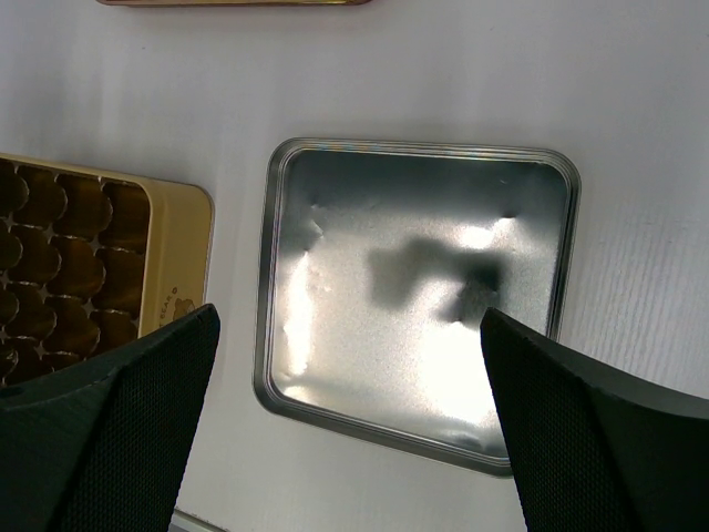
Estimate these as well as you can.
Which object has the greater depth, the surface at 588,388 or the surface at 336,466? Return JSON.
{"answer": "surface at 336,466"}
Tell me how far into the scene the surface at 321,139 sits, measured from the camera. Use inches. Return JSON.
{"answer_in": 10.9}
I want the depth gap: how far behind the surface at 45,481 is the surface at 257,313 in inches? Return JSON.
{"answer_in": 9.4}
